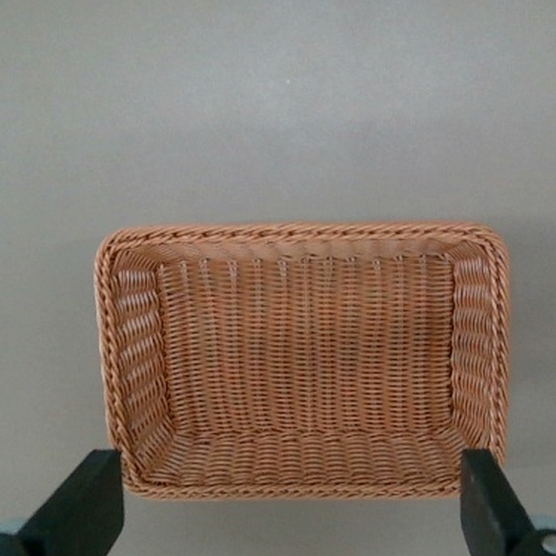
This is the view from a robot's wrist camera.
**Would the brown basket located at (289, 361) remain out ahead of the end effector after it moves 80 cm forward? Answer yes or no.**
no

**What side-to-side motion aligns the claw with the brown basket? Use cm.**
2.8 cm left

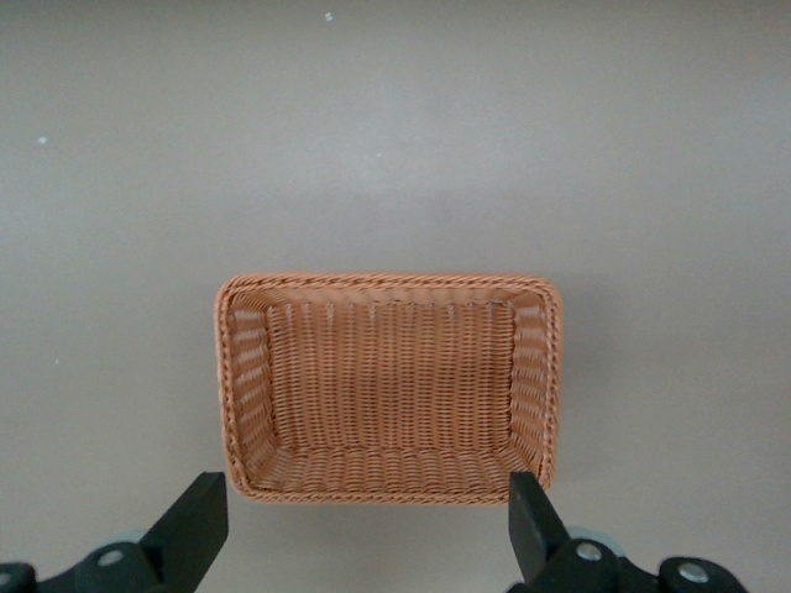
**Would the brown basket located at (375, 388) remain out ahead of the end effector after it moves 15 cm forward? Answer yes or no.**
yes

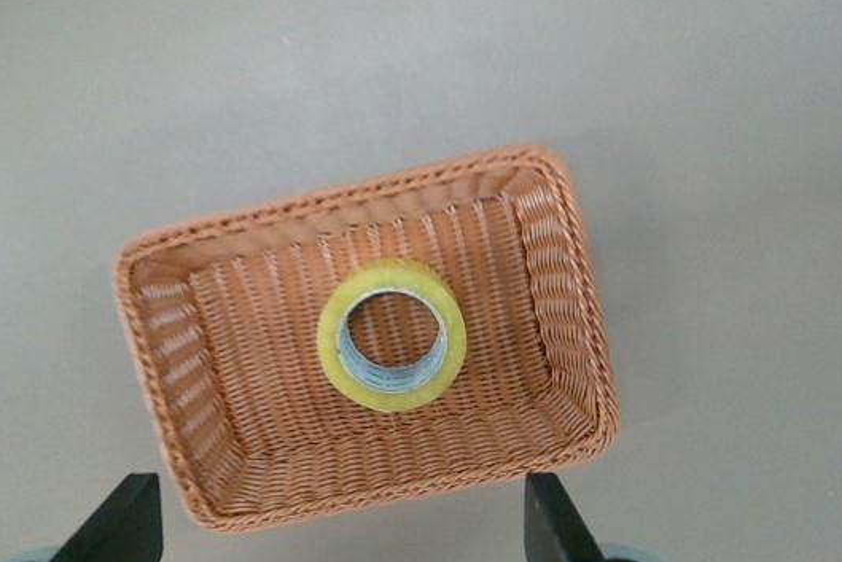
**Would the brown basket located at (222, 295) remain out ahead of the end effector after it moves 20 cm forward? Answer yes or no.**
yes

